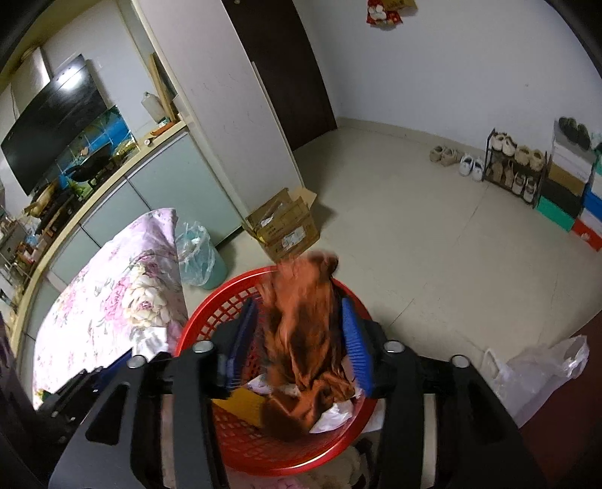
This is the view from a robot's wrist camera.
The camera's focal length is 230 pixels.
In this image, is the cardboard box near column 283, row 225 narrower than 70 centimetres? (Y/N) Y
Along the viewing direction, how far away is the sponge? Roughly is fine. Say it as you would aloud. twenty-one centimetres
So how far away from us is the cardboard box near column 283, row 225 in this picture? Roughly is fine. Say it as you would aloud. one hundred one centimetres
